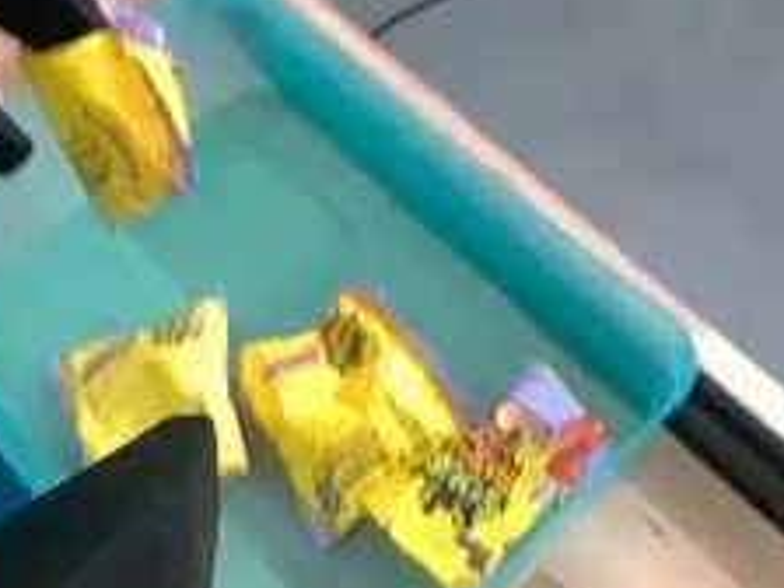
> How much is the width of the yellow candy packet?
About 3.6 cm, judging by the image.
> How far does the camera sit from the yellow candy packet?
29.4 cm from the camera.
